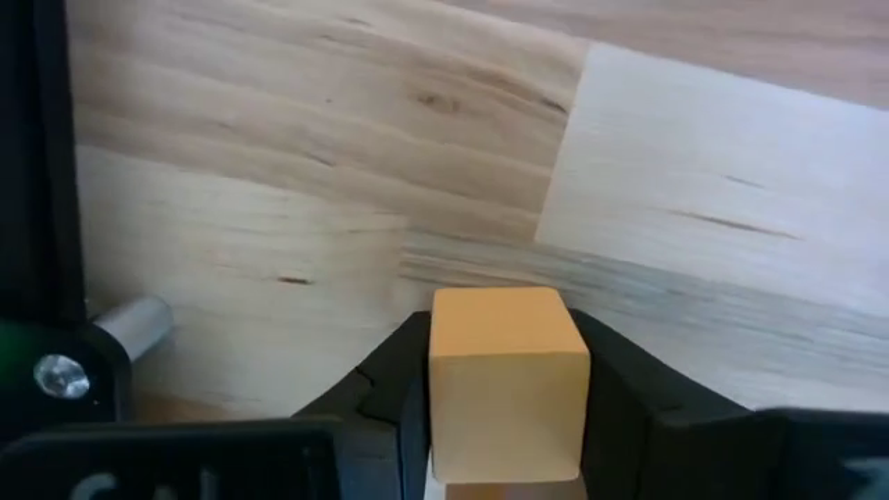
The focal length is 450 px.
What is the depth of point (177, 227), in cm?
10.7
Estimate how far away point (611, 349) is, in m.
0.082
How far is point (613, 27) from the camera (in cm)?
9.1
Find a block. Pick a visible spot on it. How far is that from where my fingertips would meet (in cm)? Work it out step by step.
Where the fingertips would meet: pixel (490, 333), depth ≈ 11.0 cm
Block: pixel (507, 347), depth ≈ 8.2 cm
Ahead = object depth − fingertip depth = 8.2 − 11.0 = -2.8 cm
Right of the fingertips ≈ 0.1 cm
Down from the fingertips ≈ -0.2 cm
Total distance = √(ahead² + right² + down²) = √((-2.8)² + 0.1² + (-0.2)²) = 2.8 cm
